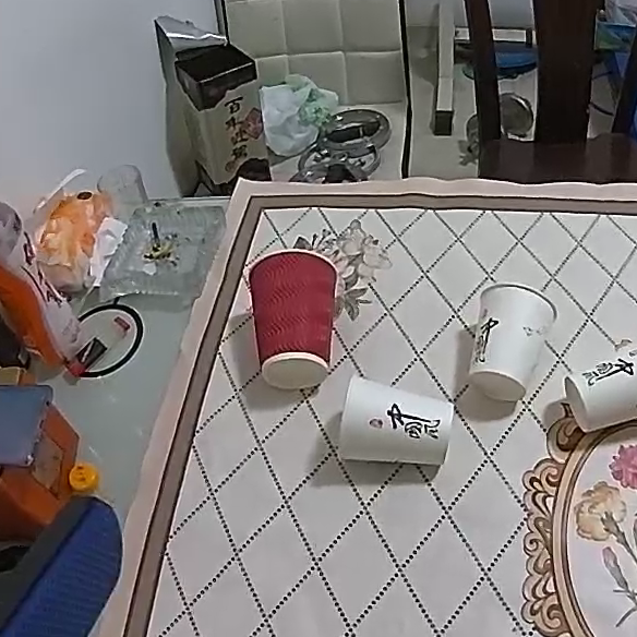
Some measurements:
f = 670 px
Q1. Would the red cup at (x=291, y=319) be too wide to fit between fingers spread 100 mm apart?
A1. no

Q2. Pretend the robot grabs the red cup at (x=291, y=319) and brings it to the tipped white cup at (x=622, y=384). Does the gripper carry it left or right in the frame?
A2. right

